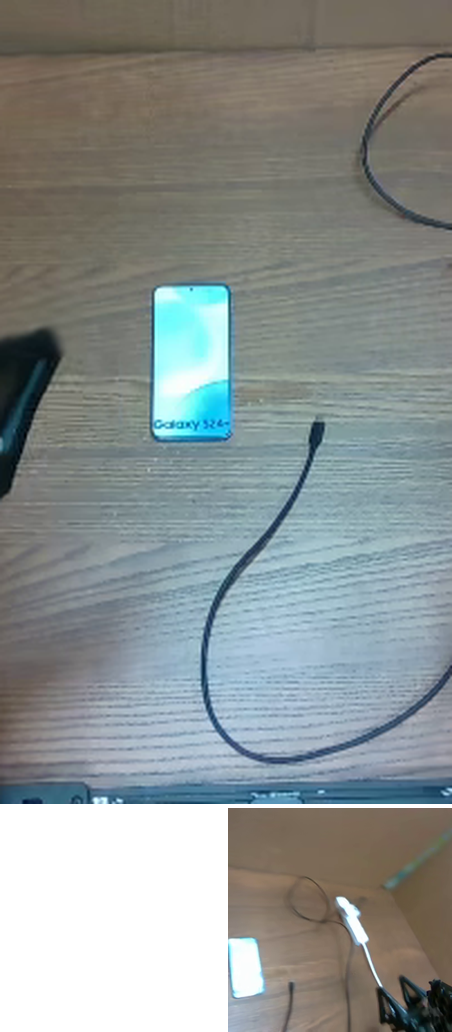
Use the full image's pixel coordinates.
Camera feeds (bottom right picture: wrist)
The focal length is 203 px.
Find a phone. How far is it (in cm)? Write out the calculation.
Pixel: (245, 966)
Edges: (241, 937), (249, 996)
Apparent size = sqrt((249 - 241)**2 + (996 - 937)**2) = 60 px
Physical size ~ 15.9 cm
Depth = focal length * physical size / apparent size = 203 * 15.9 / 60 = 53.8 cm
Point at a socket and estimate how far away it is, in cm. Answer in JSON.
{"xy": [352, 920], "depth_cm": 82.0}
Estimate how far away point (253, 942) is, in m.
0.576
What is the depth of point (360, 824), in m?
0.712
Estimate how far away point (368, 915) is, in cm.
95.0
